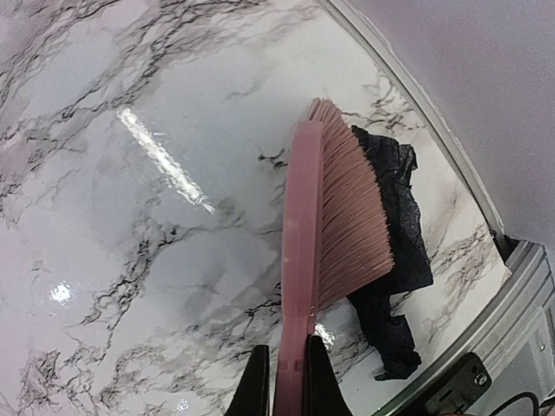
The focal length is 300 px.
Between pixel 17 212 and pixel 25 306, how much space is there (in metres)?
0.070

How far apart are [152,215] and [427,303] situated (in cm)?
19.3

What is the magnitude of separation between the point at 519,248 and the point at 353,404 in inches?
8.55

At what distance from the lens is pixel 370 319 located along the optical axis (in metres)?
0.171

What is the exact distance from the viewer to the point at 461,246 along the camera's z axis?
0.185 metres

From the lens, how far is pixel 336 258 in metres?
0.130

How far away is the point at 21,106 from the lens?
0.478ft

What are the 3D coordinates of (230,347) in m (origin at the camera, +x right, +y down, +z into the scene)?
(-0.026, 0.091, 0.176)

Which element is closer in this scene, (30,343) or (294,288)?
(294,288)

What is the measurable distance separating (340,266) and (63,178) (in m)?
0.168

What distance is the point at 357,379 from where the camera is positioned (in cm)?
18.9

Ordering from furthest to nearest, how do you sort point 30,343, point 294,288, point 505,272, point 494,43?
1. point 505,272
2. point 30,343
3. point 494,43
4. point 294,288

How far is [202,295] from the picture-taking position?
170mm

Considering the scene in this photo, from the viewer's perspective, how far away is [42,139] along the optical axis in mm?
150

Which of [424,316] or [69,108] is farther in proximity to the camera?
[424,316]

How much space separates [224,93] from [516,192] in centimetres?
25.0

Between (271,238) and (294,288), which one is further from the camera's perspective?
(271,238)

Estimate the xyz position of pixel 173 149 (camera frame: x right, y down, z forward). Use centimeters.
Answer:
(-5.4, -3.2, 16.0)

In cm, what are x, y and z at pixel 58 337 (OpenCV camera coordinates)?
(-15.3, 9.5, 16.4)

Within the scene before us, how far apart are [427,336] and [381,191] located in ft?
0.420

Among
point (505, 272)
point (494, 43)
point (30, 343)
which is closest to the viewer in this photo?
point (494, 43)

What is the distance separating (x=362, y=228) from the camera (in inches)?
5.16

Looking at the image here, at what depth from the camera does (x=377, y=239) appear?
0.133 meters
